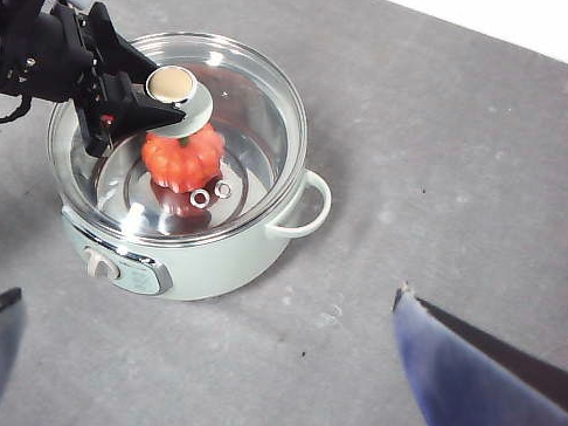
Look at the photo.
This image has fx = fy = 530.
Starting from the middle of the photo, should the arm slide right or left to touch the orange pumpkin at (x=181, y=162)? left
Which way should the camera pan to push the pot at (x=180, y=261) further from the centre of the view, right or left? right
